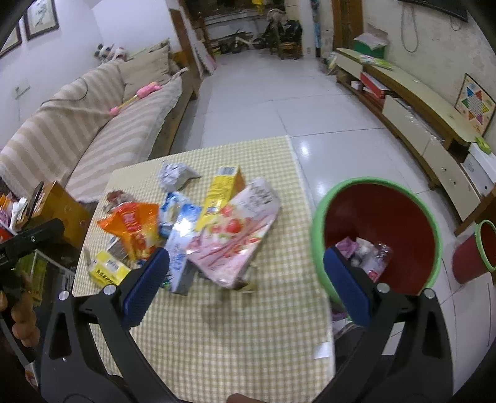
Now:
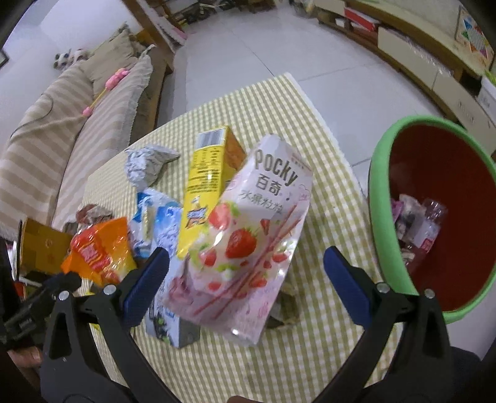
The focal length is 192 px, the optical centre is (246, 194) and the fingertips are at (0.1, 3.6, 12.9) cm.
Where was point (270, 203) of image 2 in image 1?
[253, 210]
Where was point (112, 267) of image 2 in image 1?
[141, 232]
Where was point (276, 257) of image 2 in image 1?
[251, 239]
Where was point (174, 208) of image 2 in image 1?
[195, 205]
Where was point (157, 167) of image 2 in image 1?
[184, 179]
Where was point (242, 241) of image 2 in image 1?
[235, 224]
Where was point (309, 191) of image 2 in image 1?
[276, 210]
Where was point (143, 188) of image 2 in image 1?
[172, 190]
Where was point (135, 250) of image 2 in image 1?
[159, 226]
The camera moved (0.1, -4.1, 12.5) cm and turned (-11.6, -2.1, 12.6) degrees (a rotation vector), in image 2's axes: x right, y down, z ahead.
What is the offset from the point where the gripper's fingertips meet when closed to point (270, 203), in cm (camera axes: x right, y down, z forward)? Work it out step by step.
Same point in image 1: (253, 210)
Lens distortion: small
Without the rotation = (253, 210) rotated by (11.6, 2.1, -12.6) degrees = (259, 169)
Parallax in y = 169 - 203 = -34 px
Pixels from centre = 169 - 194 = -25 px
Depth = (focal length * move down - pixels from centre * move ahead) / parallax = (192 * (-4.1) - (-25) * 12.5) / (-34) = (-787.2 - (-312.5)) / (-34) = -474.7 / (-34) = 14.0 cm
Right of the camera = (x - centre x) * depth / focal length = (270 - 246) * 14.0 / 192 = 1.8 cm
Down from the camera = (y - centre y) * depth / focal length = (203 - 194) * 14.0 / 192 = 0.7 cm
From the fingertips = (right, down, depth) - fingertips = (1.8, 0.7, 14.0) - (0.1, 3.6, 12.9) = (1.7, -2.9, 1.1) cm
Between the fingers? no
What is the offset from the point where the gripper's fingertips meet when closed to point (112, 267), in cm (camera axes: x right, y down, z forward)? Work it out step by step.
Same point in image 1: (141, 232)
Lens distortion: too large to triangulate
Depth by eye ~ 15.8 cm
Right of the camera ~ -14.5 cm
Down from the camera ~ 7.8 cm
From the fingertips = (right, down, depth) - fingertips = (-14.5, 7.8, 15.8) - (0.1, 3.6, 12.9) = (-14.6, 4.2, 2.9) cm
Between the fingers? no
